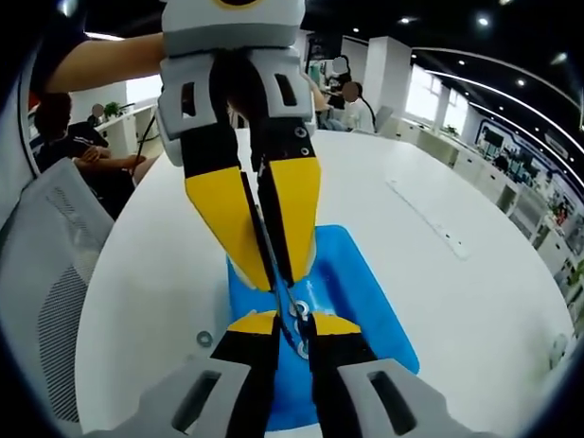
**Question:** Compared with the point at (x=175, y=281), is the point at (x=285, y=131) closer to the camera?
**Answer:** yes

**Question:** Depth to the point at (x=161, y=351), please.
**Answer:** 12.6 centimeters

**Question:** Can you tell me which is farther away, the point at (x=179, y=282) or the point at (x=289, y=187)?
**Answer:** the point at (x=179, y=282)

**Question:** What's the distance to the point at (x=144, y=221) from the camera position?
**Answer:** 25.9 centimeters

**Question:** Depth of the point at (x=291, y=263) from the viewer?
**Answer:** 7.4 centimeters

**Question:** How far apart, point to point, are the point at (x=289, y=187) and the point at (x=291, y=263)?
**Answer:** 2.9 centimeters

